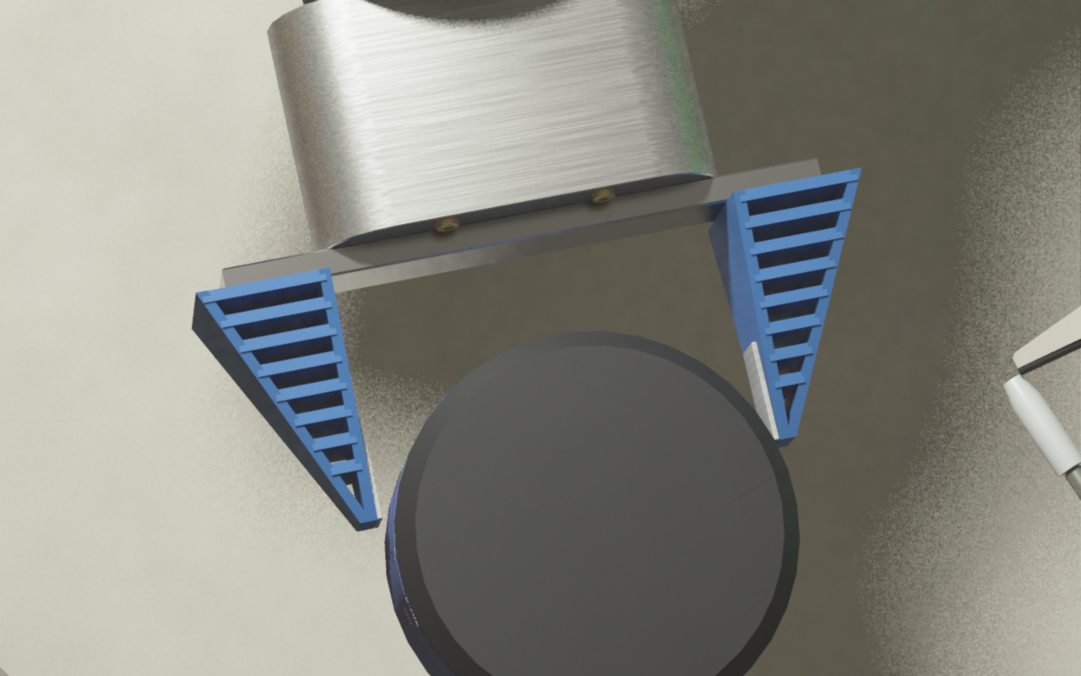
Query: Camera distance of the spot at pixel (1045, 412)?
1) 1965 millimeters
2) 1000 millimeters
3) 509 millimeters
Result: 2
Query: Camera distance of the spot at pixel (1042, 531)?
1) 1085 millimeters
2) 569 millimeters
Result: 1
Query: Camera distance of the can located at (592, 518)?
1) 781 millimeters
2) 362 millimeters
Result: 1
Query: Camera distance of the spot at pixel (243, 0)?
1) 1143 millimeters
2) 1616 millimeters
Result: 1
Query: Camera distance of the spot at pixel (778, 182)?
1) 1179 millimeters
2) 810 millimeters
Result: 2
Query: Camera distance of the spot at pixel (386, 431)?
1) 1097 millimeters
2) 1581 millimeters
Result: 1
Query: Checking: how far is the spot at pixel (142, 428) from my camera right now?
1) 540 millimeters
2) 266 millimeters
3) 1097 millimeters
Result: 3
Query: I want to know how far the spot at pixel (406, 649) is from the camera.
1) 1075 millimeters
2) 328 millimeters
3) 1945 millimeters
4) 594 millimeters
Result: 1
